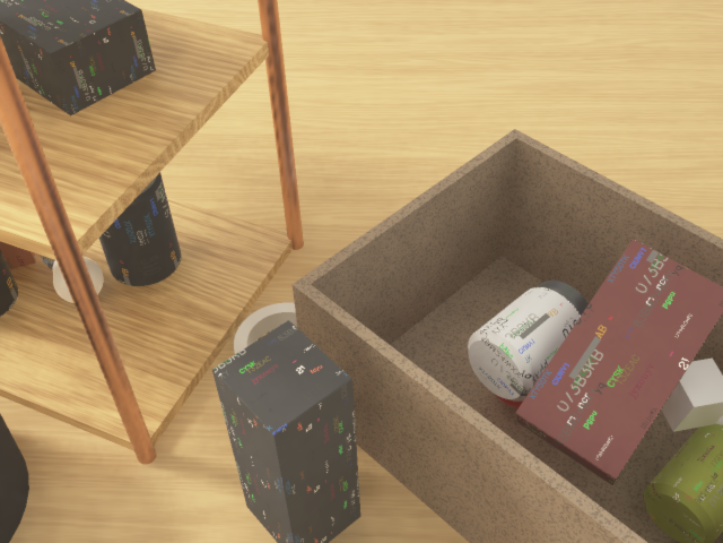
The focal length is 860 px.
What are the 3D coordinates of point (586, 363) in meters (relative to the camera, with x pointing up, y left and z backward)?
(-0.075, -0.184, -0.698)

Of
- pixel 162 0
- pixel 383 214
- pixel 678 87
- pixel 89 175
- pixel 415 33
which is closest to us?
pixel 89 175

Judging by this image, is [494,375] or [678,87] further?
[678,87]

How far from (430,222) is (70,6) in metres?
0.374

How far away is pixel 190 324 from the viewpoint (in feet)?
2.971

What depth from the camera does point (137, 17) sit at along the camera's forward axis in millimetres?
730

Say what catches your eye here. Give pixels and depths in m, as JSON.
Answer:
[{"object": "jar", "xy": [524, 338], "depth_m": 0.719}, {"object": "cube", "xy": [696, 397], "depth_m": 0.711}, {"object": "box", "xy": [292, 436], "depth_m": 0.602}]

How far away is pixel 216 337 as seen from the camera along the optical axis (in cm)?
89.2

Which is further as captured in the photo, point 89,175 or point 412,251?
point 412,251

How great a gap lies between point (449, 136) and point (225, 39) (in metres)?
0.414

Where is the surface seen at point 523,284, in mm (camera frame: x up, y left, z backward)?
(-14, -179, -947)

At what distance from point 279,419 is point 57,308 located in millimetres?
436

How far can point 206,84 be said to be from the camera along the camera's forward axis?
757 mm

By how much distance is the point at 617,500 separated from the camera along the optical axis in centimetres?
76.3

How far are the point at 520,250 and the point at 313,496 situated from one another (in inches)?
15.75

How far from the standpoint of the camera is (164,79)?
0.763 metres

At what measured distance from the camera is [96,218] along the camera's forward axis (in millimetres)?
638

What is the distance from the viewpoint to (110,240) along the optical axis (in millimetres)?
892
